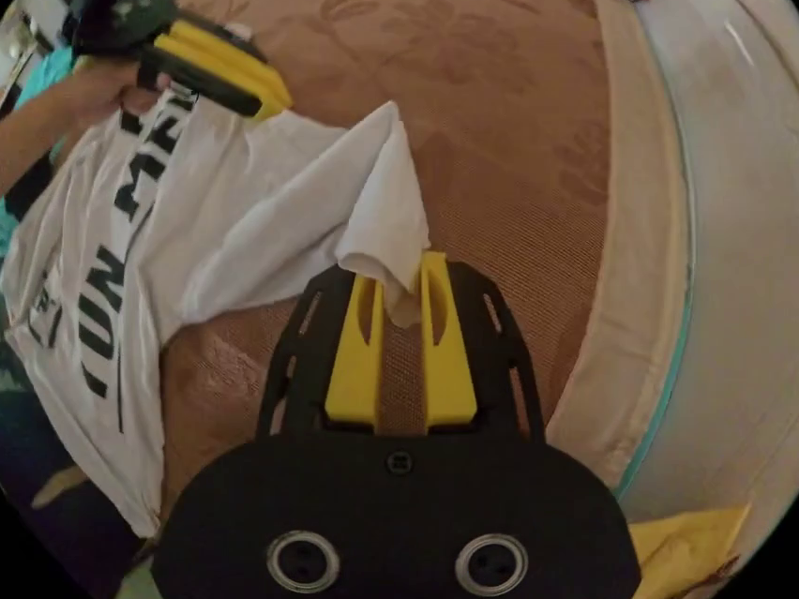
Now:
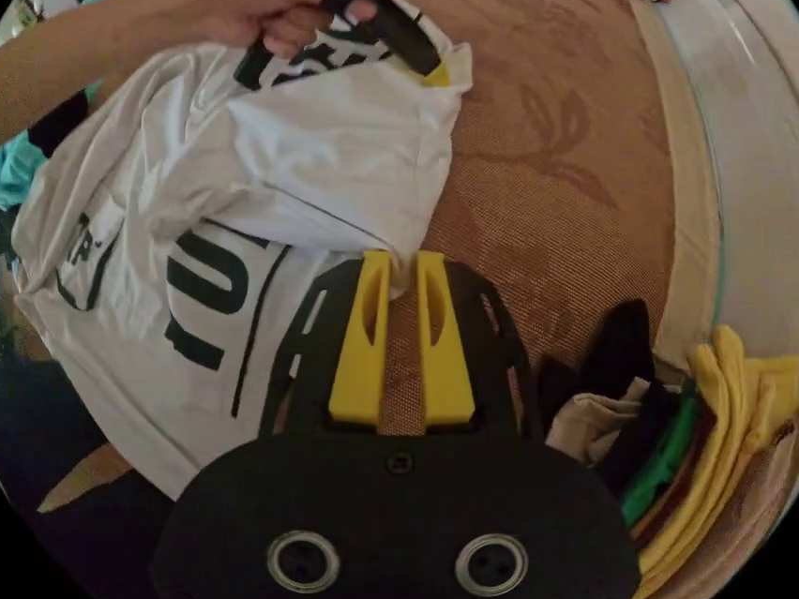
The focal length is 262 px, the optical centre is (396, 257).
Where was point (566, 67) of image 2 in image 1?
[437, 103]
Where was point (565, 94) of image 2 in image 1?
[416, 144]
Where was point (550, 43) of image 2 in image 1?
[427, 72]
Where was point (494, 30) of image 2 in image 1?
[349, 73]
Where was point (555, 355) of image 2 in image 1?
hidden
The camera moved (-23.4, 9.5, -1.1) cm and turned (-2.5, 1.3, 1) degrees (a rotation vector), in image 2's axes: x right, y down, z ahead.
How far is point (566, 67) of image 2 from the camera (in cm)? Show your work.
Match in image 1: (437, 103)
Lens distortion: too large to triangulate
Depth ≈ 30.7 cm
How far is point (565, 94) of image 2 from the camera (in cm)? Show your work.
Match in image 1: (416, 144)
Lens distortion: too large to triangulate
Depth ≈ 29.5 cm
